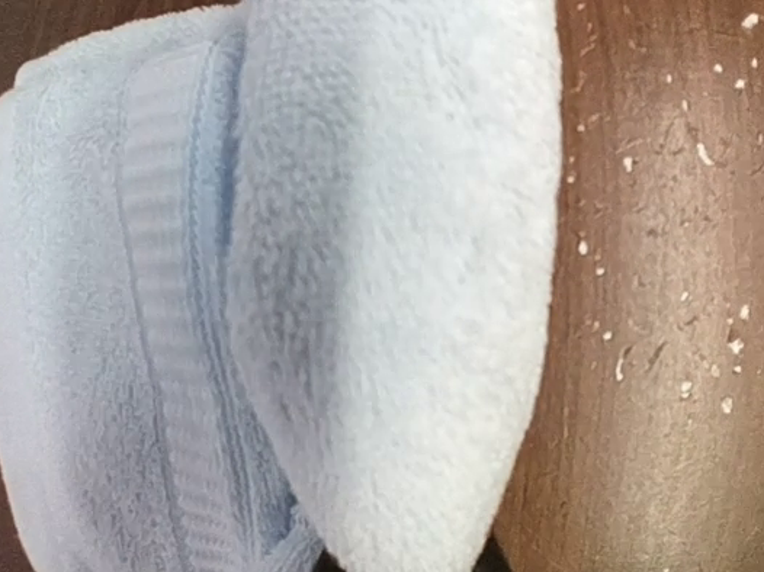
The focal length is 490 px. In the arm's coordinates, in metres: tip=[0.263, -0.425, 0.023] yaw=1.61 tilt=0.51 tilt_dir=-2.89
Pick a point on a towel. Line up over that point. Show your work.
Towel: at (267, 214)
Where the gripper would land: (419, 492)
Error right in the picture ≈ -0.018 m
Error up in the picture ≈ 0.058 m
Picture right, in the arm's axes = (cos(yaw), sin(yaw)) = (cos(1.61), sin(1.61)) = (-0.039, 0.999)
Picture up, in the arm's axes = (-sin(yaw), cos(yaw)) = (-0.999, -0.039)
Move = error right × picture right + error up × picture up = -0.018 × (-0.039, 0.999) + 0.058 × (-0.999, -0.039) = (-0.057, -0.020) m
New position = tip + move = (0.263, -0.425) + (-0.057, -0.020) = (0.206, -0.445) m
Length of the move = √((-0.057)² + (-0.020)²) = 0.060 m
Lined up to begin with (within 0.02 m)? 0.060 ≥ 0.02, so no
